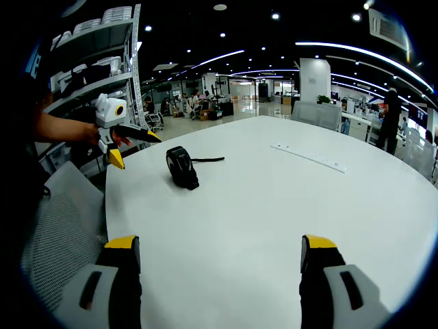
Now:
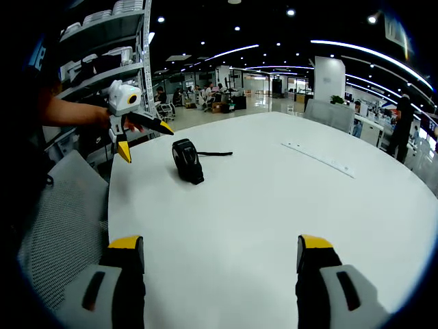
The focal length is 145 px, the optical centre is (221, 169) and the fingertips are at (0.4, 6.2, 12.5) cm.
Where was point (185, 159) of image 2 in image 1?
[179, 166]
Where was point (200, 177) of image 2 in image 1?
[195, 182]
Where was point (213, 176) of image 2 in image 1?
[207, 181]
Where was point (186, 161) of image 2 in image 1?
[181, 168]
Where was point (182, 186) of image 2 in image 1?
[177, 192]
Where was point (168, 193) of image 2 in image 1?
[163, 200]
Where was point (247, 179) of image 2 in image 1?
[241, 181]
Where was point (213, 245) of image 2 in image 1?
[213, 246]
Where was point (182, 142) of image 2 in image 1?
[176, 149]
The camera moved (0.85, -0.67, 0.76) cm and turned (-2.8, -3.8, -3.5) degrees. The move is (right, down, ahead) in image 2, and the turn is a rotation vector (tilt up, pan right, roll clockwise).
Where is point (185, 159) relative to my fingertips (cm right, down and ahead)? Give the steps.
In image 1: (179, 166)
Lens distortion: small
Without the rotation = (179, 166) rotated by (2.8, 3.8, 3.5) degrees = (190, 157)
Disparity in x = 190 - 185 = 5 px, too small to triangulate
Depth by eye: about 31.2 cm
Right of the camera: about -8.0 cm
Down from the camera: about -2.2 cm
From the fingertips = (right, down, depth) - fingertips = (-8.0, -2.2, 31.2) - (0.4, 6.2, 12.5) = (-8.4, -8.4, 18.7) cm
Between the fingers? no
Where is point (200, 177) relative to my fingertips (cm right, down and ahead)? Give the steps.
In image 1: (195, 182)
Lens distortion: small
Without the rotation = (195, 182) rotated by (2.8, 3.8, 3.5) degrees = (204, 173)
Disparity in x = 204 - 200 = 4 px, too small to triangulate
Depth by eye: about 32.7 cm
Right of the camera = (x - centre x) * depth / focal length = (200 - 221) * 32.7 / 145 = -4.7 cm
Down from the camera = (y - centre y) * depth / focal length = (177 - 169) * 32.7 / 145 = 1.8 cm
From the fingertips = (right, down, depth) - fingertips = (-4.7, 1.8, 32.7) - (0.4, 6.2, 12.5) = (-5.1, -4.4, 20.2) cm
Between the fingers? no
